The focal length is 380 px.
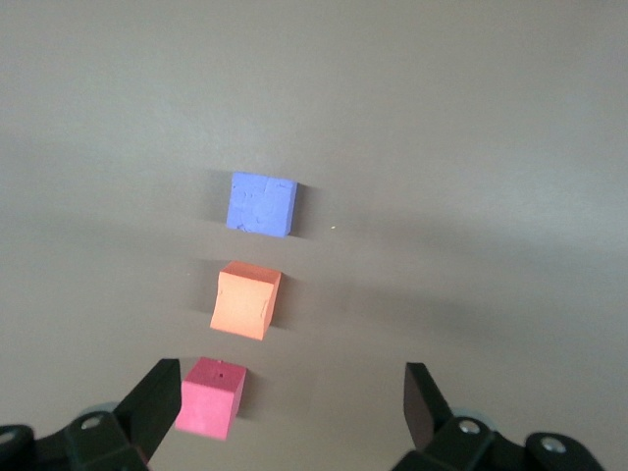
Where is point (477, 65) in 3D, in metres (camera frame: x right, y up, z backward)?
(0.174, 0.190, -0.411)

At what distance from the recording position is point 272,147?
1.418ft

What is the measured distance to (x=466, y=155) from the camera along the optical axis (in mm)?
425

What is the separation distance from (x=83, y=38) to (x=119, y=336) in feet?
1.151

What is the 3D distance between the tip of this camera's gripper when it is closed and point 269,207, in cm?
24.5

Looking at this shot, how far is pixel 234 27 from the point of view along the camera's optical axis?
415 millimetres

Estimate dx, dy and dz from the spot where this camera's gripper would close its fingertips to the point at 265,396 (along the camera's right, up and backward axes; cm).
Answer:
(-5.5, -13.6, -31.5)

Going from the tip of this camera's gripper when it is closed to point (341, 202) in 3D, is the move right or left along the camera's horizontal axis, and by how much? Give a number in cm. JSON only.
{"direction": "right", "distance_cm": 3.9}

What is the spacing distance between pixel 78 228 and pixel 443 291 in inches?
17.48

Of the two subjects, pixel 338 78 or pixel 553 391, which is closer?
pixel 338 78

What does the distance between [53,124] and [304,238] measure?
321 millimetres

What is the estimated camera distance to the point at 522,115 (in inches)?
16.39

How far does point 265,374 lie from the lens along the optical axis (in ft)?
1.556

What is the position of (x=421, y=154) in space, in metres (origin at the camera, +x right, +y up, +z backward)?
(0.117, 0.096, -0.427)

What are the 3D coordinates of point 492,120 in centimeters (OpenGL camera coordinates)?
(19.4, 13.2, -41.8)

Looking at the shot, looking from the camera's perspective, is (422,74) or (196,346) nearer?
(422,74)

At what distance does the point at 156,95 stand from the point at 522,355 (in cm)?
52.8

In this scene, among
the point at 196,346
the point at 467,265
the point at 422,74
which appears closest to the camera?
the point at 422,74

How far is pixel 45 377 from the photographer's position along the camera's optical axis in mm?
487

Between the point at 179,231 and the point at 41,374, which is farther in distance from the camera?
the point at 41,374

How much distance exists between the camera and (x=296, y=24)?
412mm

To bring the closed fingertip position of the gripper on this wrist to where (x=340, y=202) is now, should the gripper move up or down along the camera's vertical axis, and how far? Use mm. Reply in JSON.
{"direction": "up", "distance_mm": 105}

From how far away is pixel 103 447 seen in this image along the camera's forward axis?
0.091 m

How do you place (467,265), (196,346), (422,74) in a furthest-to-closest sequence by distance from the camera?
(196,346) > (467,265) > (422,74)

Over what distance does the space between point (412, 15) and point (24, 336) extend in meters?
0.604

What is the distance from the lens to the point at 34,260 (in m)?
0.464

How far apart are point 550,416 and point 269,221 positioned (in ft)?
1.381
